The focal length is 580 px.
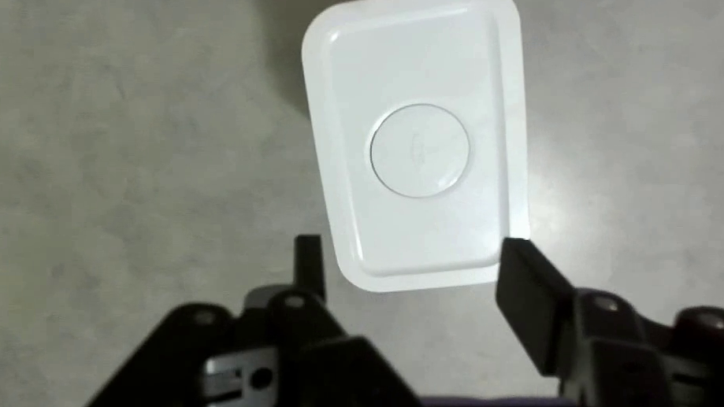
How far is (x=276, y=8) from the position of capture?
17.53 inches

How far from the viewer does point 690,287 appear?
505mm

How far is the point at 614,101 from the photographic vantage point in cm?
45.5

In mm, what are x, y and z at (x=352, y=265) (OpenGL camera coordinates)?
(-6, -38, -354)

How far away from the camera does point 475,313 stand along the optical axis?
1.721ft

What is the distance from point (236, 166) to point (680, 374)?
41.5 centimetres

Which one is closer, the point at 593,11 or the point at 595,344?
the point at 595,344

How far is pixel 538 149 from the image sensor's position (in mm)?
470

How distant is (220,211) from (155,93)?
11.6cm

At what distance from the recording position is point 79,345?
0.577 m

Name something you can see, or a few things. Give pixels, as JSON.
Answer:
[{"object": "round button", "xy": [420, 150]}]

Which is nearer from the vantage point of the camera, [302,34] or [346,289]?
[302,34]

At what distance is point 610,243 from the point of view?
0.495 meters

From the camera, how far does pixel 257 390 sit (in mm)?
116

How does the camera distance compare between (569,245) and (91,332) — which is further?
(91,332)

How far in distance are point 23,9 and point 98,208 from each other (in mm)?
180

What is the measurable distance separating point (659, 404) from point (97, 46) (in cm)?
48.6

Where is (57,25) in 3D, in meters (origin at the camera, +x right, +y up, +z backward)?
(-0.252, 0.148, -0.462)
